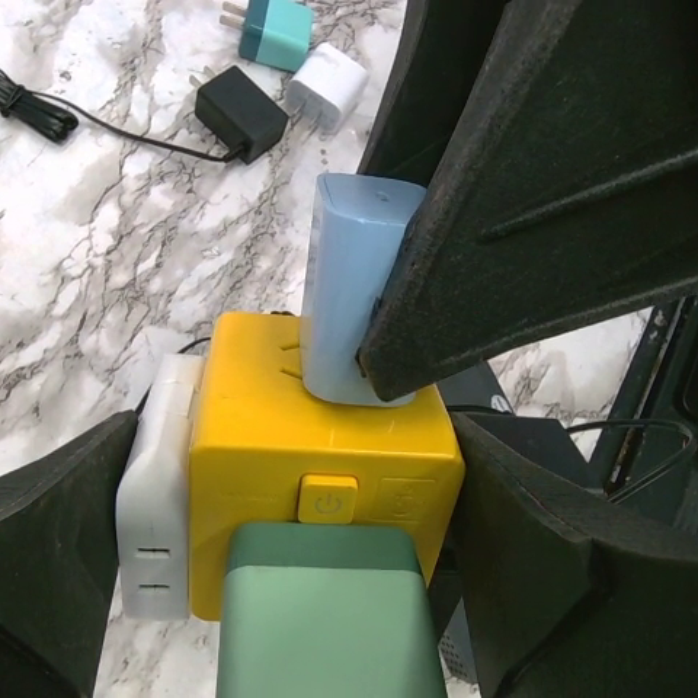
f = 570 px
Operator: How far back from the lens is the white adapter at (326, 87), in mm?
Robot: It's about 371 mm away.
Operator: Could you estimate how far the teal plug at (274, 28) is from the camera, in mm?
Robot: I'd say 374 mm.
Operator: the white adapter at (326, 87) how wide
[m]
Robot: 0.044 m or so.
